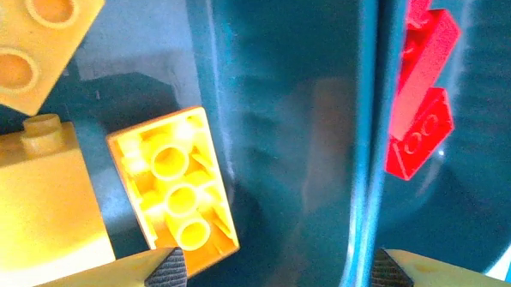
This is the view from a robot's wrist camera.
Hey, is the red lego located at (431,128) off to the left of your fingertips? True or false?
false
Tell me whether the red lego located at (431,128) has to head closer to the camera or farther from the camera to reach the orange-yellow lego located at (165,155).
closer
I need the red lego located at (431,128) at the orange-yellow lego located at (165,155). Do I move it left or right in the picture?
left
